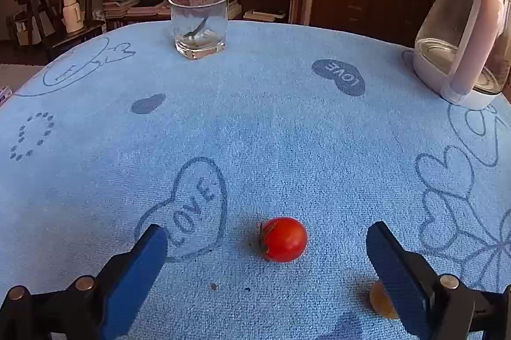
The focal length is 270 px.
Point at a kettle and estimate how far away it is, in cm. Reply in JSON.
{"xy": [465, 43], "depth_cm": 22.3}
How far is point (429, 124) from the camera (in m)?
0.26
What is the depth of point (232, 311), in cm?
12.9
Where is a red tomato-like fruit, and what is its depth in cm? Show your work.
Pixel: (284, 239)
Edge pixels: (258, 239), (308, 239)
Size in pixels = 308 − 258 = 50 px
Physical size ≈ 2.8 cm
Distance from the camera = focal length × physical size ÷ size in pixels = 270 × 2.8 ÷ 50 = 15.1 cm
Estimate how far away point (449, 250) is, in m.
0.16
